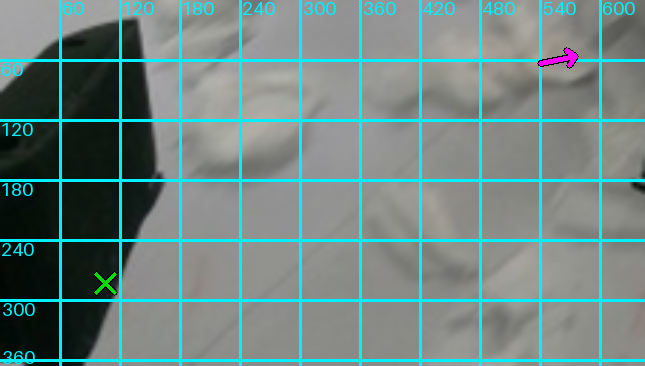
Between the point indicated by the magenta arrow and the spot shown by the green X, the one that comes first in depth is the spot shown by the green X.
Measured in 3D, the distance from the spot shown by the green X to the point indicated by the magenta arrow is 21.6 cm.
